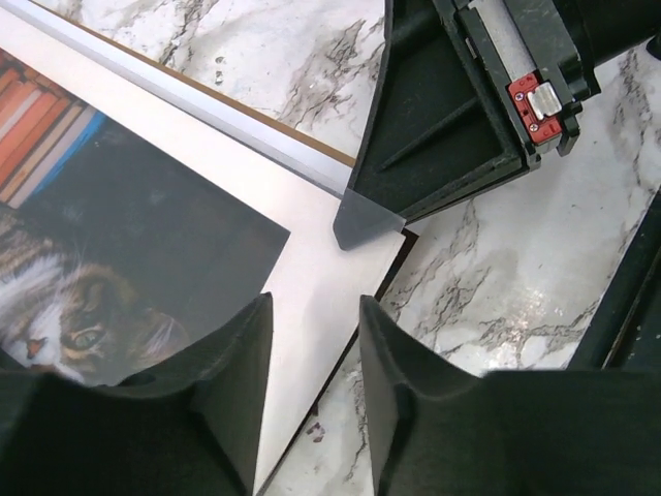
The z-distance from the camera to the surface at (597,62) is 134 mm.
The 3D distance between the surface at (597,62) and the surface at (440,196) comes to 67 mm.
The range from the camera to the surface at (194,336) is 213 mm.
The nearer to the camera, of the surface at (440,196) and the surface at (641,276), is the surface at (440,196).
